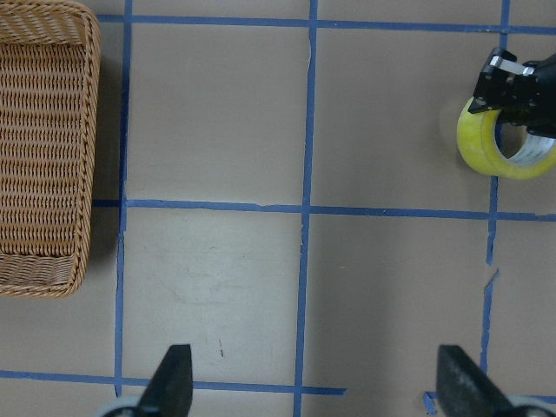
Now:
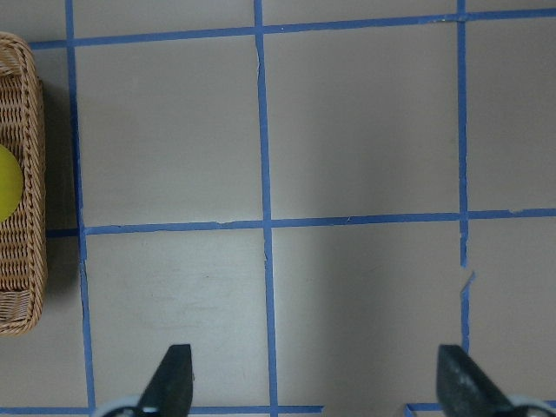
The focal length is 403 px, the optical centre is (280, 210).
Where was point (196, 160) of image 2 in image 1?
[242, 142]
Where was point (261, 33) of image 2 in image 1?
[315, 26]
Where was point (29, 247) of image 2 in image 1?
[79, 212]
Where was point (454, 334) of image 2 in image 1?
[475, 328]
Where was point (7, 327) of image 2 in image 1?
[48, 290]
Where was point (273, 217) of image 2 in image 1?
[312, 203]
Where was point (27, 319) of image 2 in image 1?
[69, 283]
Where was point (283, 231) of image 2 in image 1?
[321, 217]
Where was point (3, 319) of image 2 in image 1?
[43, 282]
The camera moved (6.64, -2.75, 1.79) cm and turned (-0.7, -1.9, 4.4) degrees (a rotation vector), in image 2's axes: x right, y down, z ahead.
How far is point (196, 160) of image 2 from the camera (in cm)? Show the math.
Match in image 1: (242, 142)
Lens distortion: small
With the camera's turn undone = (242, 142) rotated by (0.7, 1.9, -4.4) degrees = (250, 140)
Shift in x = 250 - 196 = 54 px
Pixels from centre = 250 - 280 = -30 px
Depth = (focal length * move right - pixels from centre * move ahead) / shift = (403 * 6.64 - (-30) * 1.79) / 54 = (2675.92 - (-53.7)) / 54 = 2729.62 / 54 = 50.5 cm
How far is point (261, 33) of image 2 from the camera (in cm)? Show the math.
Match in image 1: (315, 26)
Lens distortion: small
With the camera's turn undone = (315, 26) rotated by (0.7, 1.9, -4.4) degrees = (314, 17)
Shift in x = 314 - 261 = 53 px
Pixels from centre = 314 - 280 = 34 px
Depth = (focal length * move right - pixels from centre * move ahead) / shift = (403 * 6.64 - 34 * 1.79) / 53 = (2675.92 - 60.86) / 53 = 2615.06 / 53 = 49.3 cm
